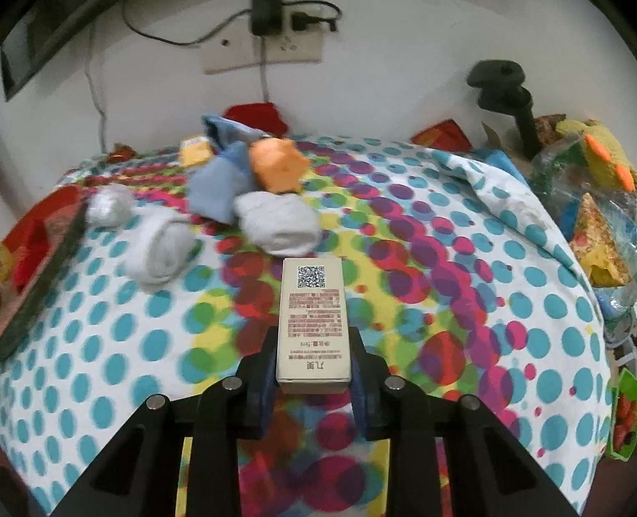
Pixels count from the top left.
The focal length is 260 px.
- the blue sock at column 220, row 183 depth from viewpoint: 0.188 m
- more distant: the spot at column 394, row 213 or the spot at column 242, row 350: The spot at column 394, row 213
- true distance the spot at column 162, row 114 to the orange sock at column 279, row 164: 0.302 m
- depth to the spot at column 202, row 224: 0.218 m
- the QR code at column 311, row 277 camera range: 0.117 m
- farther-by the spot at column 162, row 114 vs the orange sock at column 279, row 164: 0.114 m
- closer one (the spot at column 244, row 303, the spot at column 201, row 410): The spot at column 201, row 410
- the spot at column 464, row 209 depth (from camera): 0.229 m
